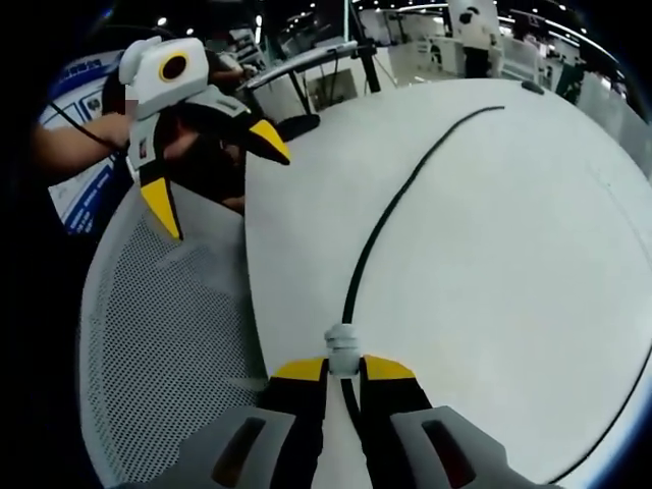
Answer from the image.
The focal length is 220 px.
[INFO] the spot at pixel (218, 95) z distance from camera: 0.15 m
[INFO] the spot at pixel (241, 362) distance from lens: 0.18 m
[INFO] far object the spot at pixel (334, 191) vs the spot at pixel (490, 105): the spot at pixel (490, 105)
